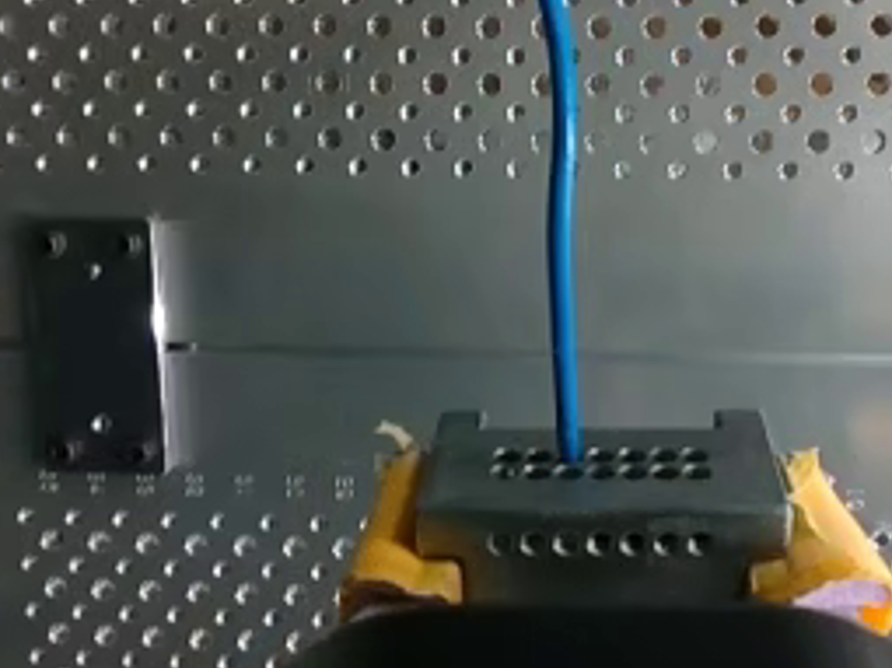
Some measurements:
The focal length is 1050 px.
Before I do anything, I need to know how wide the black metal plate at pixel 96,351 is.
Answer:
5.0 centimetres
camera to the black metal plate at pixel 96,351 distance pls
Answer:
40.9 centimetres
